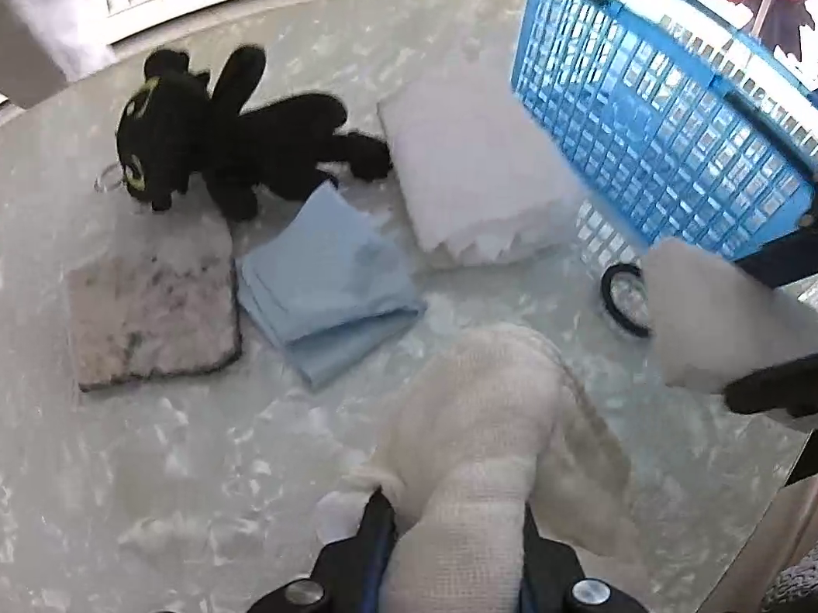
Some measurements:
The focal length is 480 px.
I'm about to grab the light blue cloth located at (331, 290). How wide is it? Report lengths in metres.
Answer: 0.072 m
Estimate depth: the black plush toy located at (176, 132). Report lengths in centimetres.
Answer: 18.1 cm
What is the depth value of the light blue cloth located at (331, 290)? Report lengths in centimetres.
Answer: 21.0 cm
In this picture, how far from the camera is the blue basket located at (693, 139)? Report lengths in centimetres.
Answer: 19.6 cm
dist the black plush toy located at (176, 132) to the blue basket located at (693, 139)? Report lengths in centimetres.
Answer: 25.6 cm
